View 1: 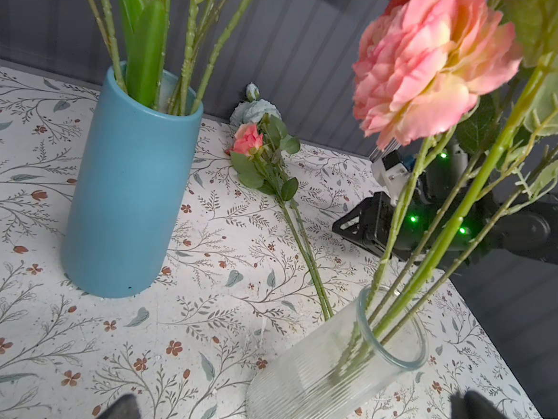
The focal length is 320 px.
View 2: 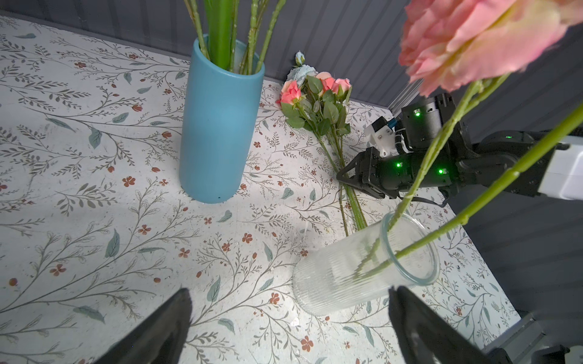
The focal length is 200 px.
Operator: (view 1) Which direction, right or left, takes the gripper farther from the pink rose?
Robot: left
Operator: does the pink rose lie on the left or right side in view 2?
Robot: right
